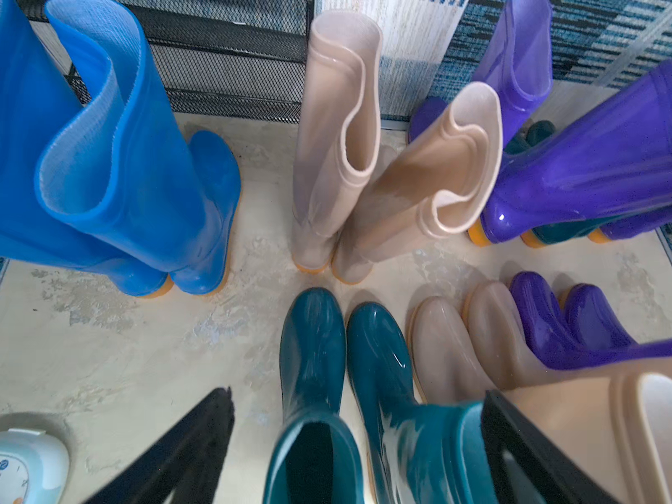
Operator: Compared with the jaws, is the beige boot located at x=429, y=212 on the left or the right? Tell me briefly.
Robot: For alignment with the beige boot located at x=429, y=212, the direction of travel is right.
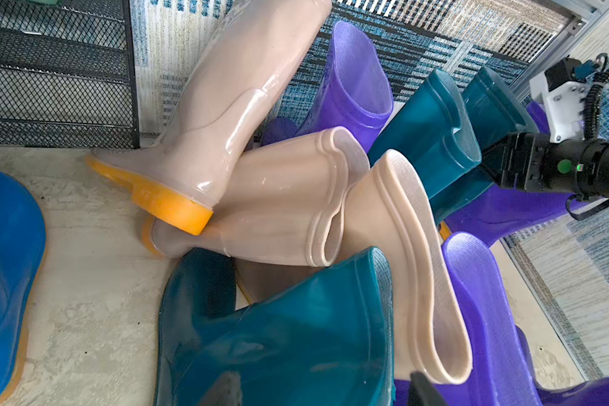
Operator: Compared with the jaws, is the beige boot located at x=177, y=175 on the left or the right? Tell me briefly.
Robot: For alignment with the beige boot located at x=177, y=175, the direction of travel is left.
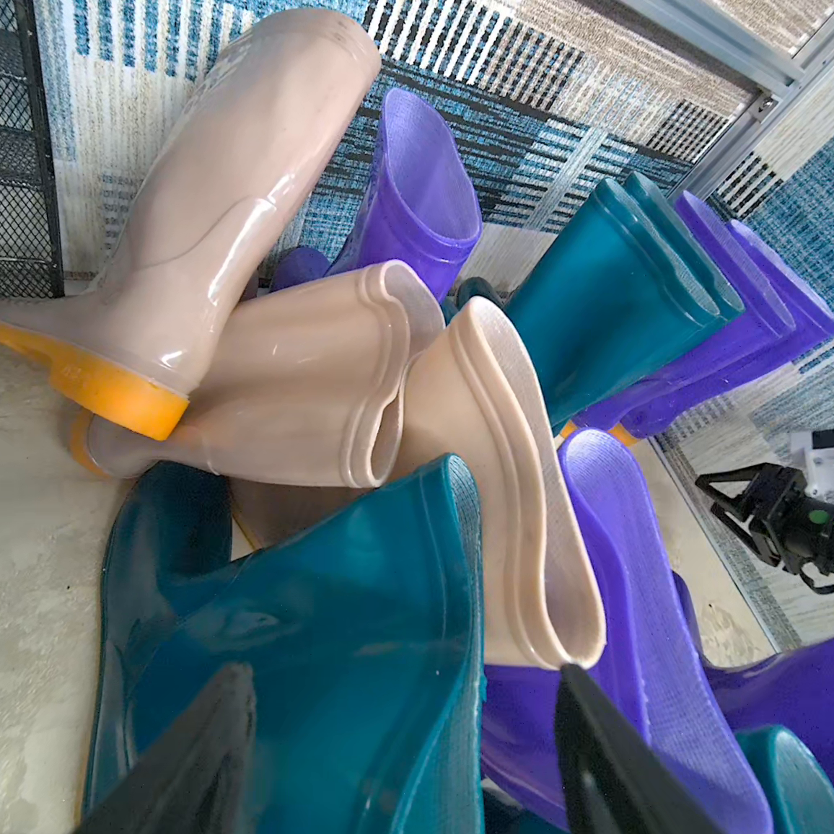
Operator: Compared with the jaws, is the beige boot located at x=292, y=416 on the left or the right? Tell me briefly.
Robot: For alignment with the beige boot located at x=292, y=416, the direction of travel is left.
